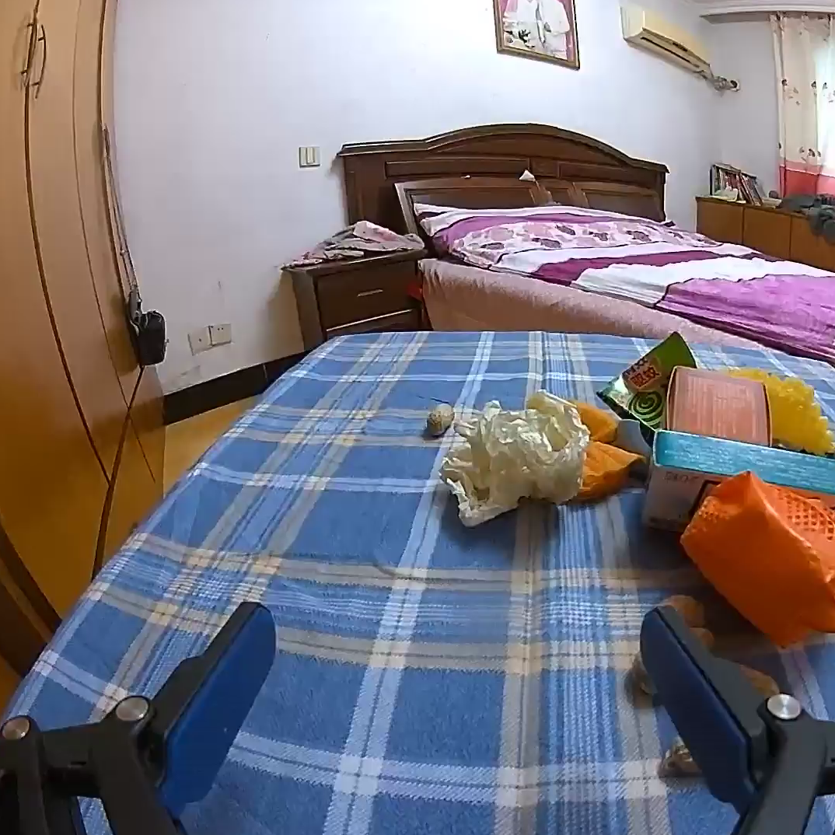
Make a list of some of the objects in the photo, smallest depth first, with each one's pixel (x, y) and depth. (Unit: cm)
- walnut shell: [677, 761], 11.0 cm
- walnut shell: [640, 679], 14.2 cm
- walnut shell: [692, 611], 15.9 cm
- yellow foam net: [798, 422], 18.9 cm
- crumpled white paper: [506, 458], 20.6 cm
- green snack wrapper: [639, 393], 27.0 cm
- walnut shell: [441, 417], 29.1 cm
- brown wooden nightstand: [333, 298], 156.9 cm

